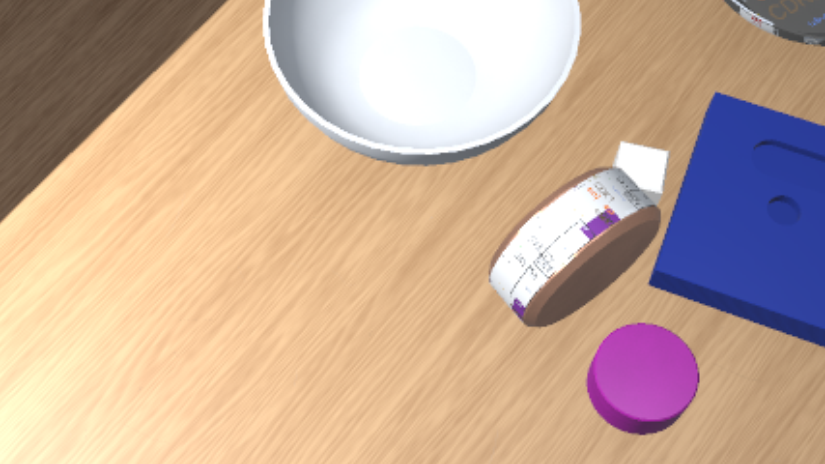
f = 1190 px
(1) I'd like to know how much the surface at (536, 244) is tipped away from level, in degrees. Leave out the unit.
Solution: 39
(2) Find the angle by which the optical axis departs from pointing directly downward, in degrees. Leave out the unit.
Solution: 26
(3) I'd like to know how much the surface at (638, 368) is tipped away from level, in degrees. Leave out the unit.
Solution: 0
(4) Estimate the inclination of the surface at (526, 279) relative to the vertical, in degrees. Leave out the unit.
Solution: 29
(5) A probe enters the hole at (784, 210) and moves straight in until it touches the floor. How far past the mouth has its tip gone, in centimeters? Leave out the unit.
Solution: 0.6
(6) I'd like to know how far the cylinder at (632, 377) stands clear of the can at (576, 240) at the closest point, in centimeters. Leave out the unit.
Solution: 2.3
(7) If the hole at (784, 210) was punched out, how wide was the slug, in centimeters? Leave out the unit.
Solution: 1.7
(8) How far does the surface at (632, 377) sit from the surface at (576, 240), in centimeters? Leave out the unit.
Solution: 8.1
